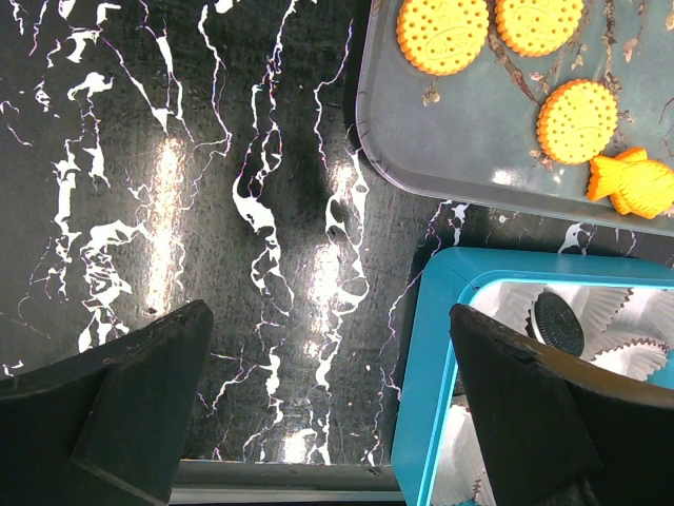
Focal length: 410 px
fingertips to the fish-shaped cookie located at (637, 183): 22.5 centimeters.
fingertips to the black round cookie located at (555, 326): 18.4 centimeters.
